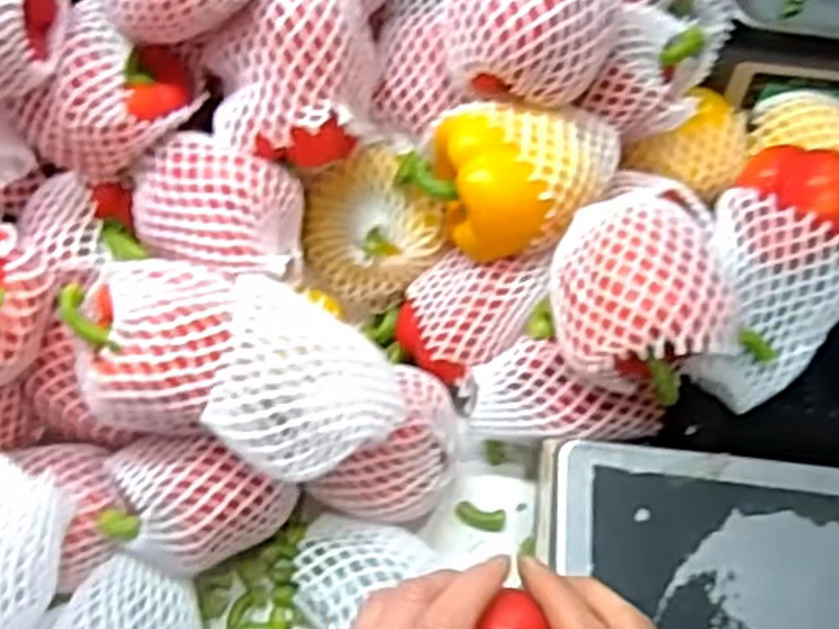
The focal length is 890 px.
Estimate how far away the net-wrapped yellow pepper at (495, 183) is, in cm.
56.2
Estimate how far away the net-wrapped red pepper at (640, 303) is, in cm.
52.6
